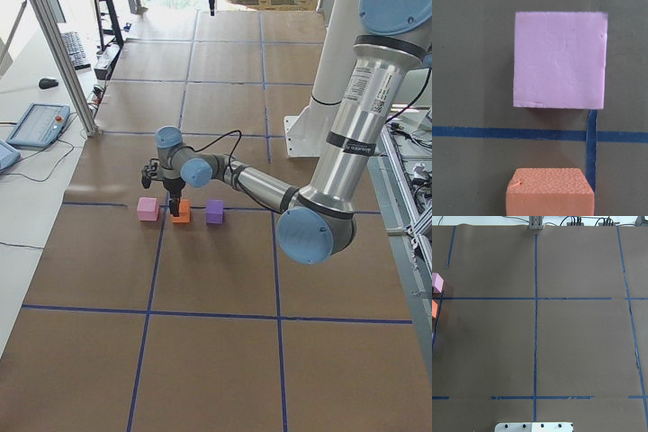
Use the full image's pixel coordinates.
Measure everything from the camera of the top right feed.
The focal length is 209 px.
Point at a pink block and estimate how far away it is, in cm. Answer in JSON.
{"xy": [559, 61], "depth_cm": 13.7}
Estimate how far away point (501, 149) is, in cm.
20.0
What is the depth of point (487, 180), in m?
0.201
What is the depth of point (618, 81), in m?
0.193
